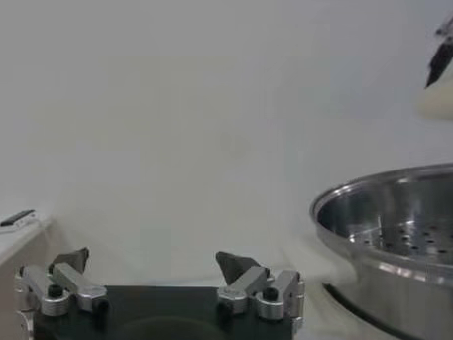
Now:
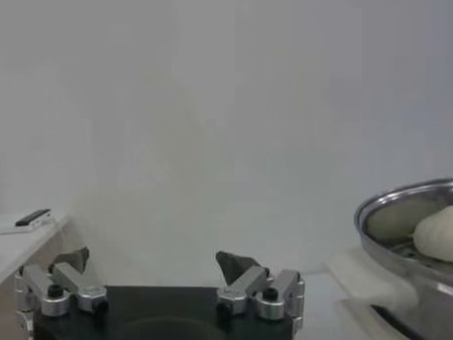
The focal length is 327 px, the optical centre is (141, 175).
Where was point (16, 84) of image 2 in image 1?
[0, 90]
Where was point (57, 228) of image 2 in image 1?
[41, 228]
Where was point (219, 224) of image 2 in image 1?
[197, 221]
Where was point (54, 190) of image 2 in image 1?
[38, 192]
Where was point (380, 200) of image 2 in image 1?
[335, 192]
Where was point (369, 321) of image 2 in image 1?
[321, 301]
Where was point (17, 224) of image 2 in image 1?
[1, 224]
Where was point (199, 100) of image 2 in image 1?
[175, 103]
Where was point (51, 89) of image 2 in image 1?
[33, 94]
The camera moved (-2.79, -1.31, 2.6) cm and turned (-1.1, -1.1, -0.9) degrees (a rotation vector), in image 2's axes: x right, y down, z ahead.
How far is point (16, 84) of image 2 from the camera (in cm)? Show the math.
In image 1: (0, 90)
Lens distortion: small
Corrected for the turn = (0, 90) rotated by (1.1, 1.1, 0.9) degrees = (8, 82)
Parallax in x = 8 − 16 = -8 px, too small to triangulate
Depth ≈ 70.3 cm
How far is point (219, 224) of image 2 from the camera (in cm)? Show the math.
In image 1: (197, 221)
Lens distortion: small
Corrected for the turn = (197, 221) rotated by (1.1, 1.1, 0.9) degrees = (203, 216)
Parallax in x = 203 − 219 = -16 px
Pixels from centre = 203 − 141 = 62 px
Depth = (focal length × move right − pixels from centre × move ahead) / parallax = (327 × (-2.79) − 62 × 2.6) / (-16) = (-912.33 − 161.2) / (-16) = -1073.53 / (-16) = 67.1 cm
